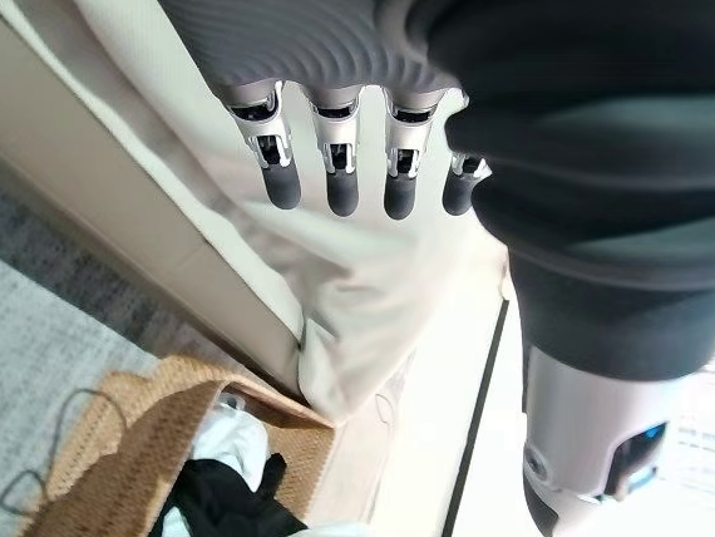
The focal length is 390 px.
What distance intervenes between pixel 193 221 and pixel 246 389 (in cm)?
20.9

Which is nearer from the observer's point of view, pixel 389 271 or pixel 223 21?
pixel 223 21

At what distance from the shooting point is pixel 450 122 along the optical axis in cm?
7.1

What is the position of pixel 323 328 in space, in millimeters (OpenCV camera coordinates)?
(-44, 77, 500)

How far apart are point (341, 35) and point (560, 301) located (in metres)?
0.06

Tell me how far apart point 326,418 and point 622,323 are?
57.7 centimetres

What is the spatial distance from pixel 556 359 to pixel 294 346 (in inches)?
19.16

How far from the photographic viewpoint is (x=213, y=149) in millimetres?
346

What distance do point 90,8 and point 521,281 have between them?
1.105ft

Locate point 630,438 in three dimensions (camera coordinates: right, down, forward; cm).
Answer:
(4.9, 3.0, 6.8)

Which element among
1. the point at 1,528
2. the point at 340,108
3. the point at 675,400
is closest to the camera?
the point at 675,400

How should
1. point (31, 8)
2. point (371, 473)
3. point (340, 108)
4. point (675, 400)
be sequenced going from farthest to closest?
point (371, 473)
point (31, 8)
point (340, 108)
point (675, 400)

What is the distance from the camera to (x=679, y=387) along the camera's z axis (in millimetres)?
64

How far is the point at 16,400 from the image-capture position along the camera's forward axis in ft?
1.31

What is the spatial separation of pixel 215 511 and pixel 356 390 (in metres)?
0.23

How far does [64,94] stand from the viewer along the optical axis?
0.30m

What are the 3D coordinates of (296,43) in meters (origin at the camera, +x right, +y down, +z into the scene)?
(-0.012, -0.043, 0.079)

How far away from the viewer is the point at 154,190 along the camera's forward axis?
0.36 meters

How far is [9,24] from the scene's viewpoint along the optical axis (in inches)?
10.79

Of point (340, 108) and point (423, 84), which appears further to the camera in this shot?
point (340, 108)

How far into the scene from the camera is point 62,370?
0.43m

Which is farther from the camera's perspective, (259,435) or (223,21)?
(259,435)

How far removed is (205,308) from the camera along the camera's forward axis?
0.42 m
